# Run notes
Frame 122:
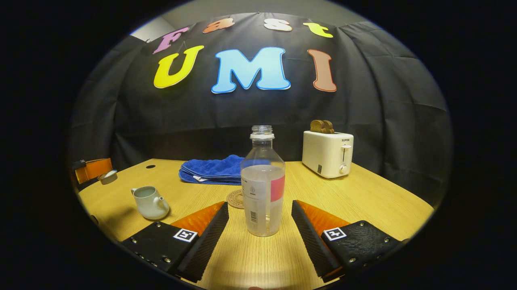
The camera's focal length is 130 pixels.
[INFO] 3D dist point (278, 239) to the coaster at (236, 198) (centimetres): 15.3
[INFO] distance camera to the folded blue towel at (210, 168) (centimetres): 43.5
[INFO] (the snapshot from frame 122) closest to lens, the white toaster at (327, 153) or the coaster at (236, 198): coaster
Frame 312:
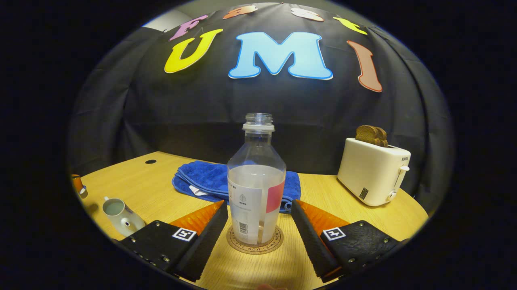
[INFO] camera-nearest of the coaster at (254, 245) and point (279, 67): coaster at (254, 245)
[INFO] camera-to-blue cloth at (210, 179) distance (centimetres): 30.4
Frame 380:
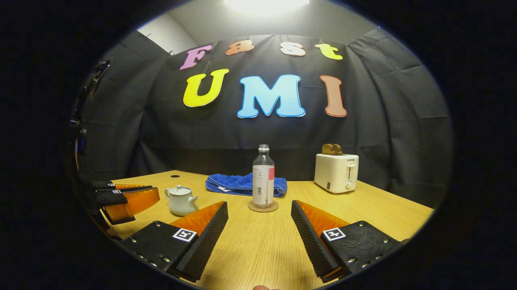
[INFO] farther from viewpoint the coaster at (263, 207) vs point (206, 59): point (206, 59)
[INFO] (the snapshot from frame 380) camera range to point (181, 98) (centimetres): 69.1
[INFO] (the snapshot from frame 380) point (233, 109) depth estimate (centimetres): 66.7
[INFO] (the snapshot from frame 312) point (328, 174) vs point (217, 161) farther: point (217, 161)
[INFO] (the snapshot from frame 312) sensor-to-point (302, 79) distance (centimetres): 34.0
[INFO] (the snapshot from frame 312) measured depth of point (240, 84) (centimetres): 38.5
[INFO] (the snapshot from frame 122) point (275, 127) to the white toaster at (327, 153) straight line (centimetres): 26.5
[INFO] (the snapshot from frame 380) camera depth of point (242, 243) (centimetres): 16.9
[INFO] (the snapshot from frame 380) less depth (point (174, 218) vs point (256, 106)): point (174, 218)
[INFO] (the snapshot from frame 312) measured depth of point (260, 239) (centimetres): 12.2
